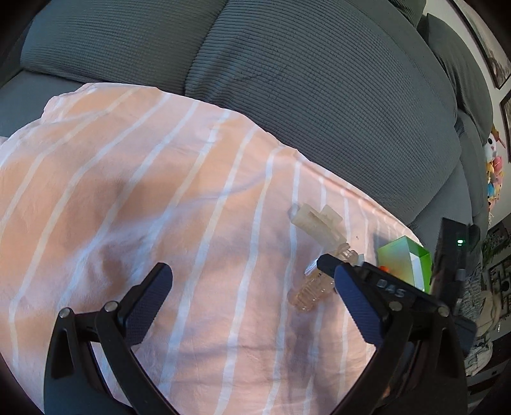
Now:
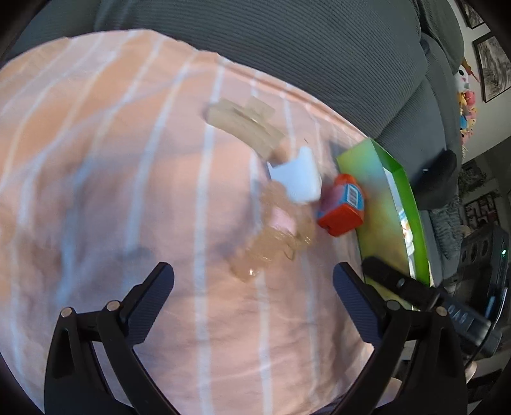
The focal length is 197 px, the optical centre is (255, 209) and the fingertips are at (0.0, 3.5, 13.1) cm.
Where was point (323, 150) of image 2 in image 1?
[368, 244]
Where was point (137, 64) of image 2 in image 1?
[234, 149]
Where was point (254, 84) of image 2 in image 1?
[322, 181]
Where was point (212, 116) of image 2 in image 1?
[296, 218]
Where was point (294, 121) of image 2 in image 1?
[351, 220]
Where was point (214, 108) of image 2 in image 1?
[296, 209]
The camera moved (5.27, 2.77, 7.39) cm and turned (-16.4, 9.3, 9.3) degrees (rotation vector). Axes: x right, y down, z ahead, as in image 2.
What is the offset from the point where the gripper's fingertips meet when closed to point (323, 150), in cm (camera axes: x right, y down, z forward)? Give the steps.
Match in image 1: (368, 244)
Lens distortion: too large to triangulate
Depth ≈ 27.8 cm
Right of the camera ≈ 10.4 cm
Down from the camera ≈ -8.9 cm
Offset = (right, down, depth) - fingertips = (10.4, -8.9, 27.8) - (0.0, 3.5, 13.1) = (10.4, -12.4, 14.7) cm
If I closed now, would that point be between the fingertips? no
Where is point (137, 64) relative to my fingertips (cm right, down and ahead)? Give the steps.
Match in image 1: (234, 149)
Lens distortion: too large to triangulate
Depth ≈ 15.4 cm
Right of the camera ≈ -14.2 cm
Down from the camera ≈ -17.5 cm
Offset = (right, down, depth) - fingertips = (-14.2, -17.5, 15.4) - (0.0, 3.5, 13.1) = (-14.2, -21.0, 2.3) cm
If I closed now, would that point be between the fingertips? no
